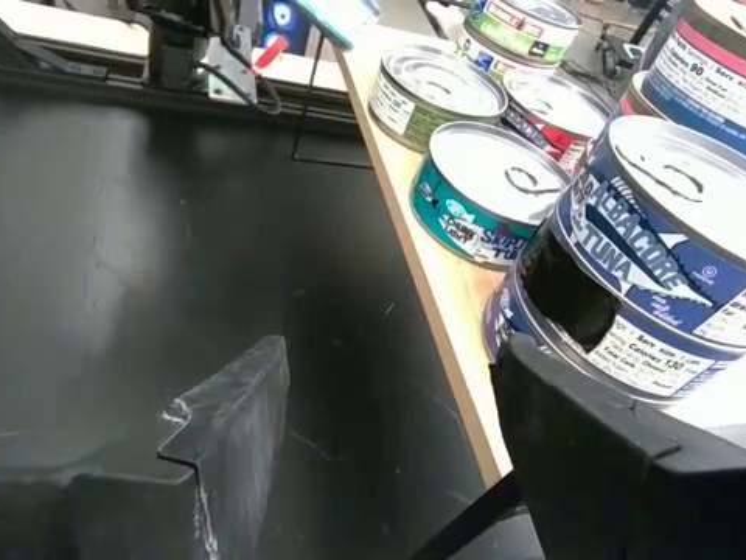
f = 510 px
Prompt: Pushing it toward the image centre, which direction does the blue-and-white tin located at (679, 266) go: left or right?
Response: Left.

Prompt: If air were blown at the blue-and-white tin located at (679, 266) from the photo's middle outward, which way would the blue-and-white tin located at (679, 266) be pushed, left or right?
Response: Right.

